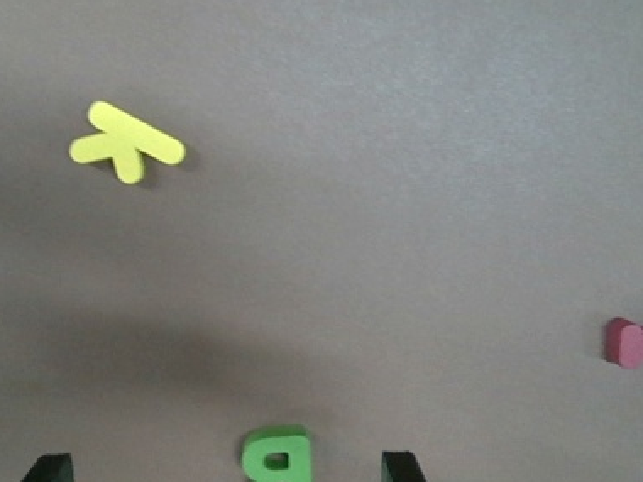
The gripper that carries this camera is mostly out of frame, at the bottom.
Input: The gripper must shift which way to line up with the green letter @ (276, 457), left or right?
Output: Right.
Input: At what distance from the camera does the green letter @ (276, 457) appear?
Output: 24.0 centimeters.
